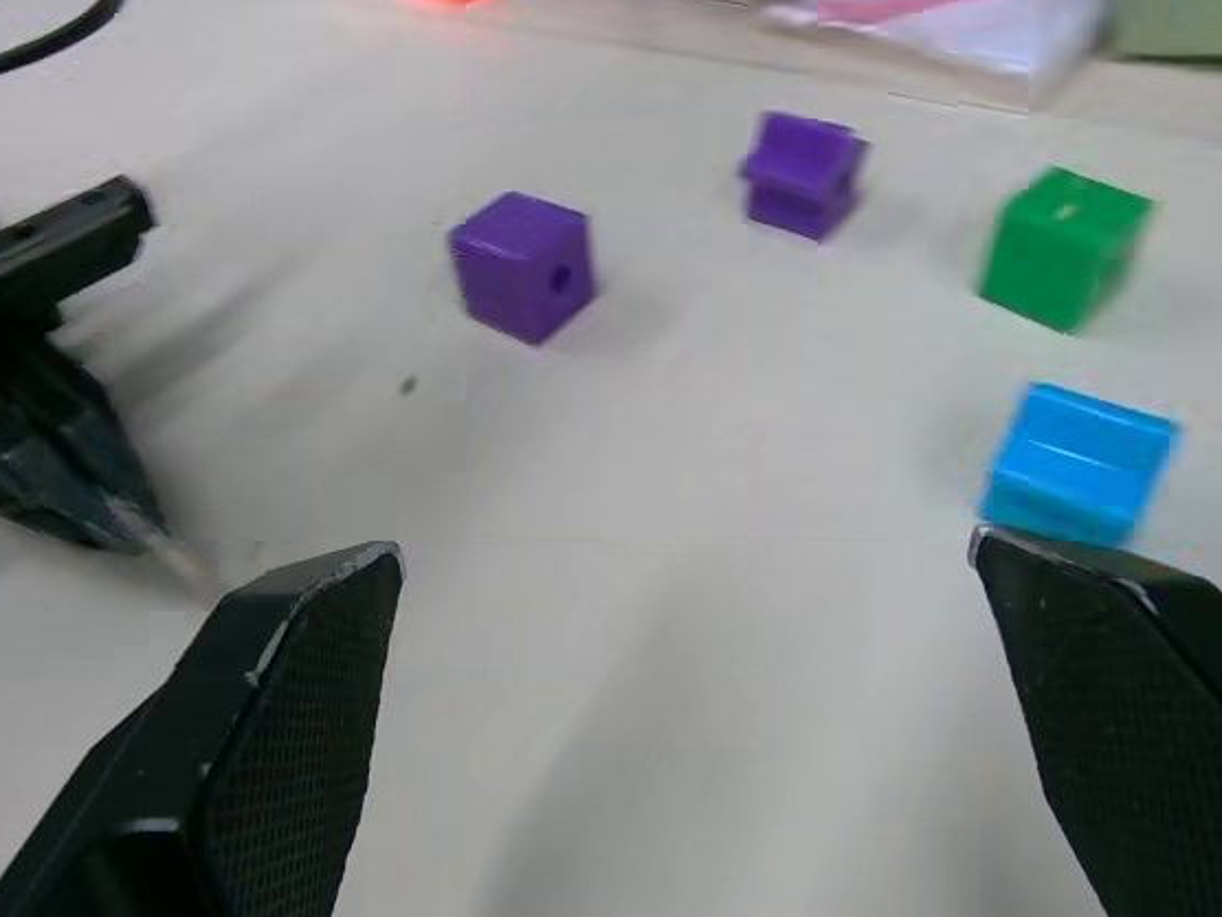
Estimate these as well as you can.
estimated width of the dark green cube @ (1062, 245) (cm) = 3
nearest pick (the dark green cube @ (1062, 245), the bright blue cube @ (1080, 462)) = bright blue cube
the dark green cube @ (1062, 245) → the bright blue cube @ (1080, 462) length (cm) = 8
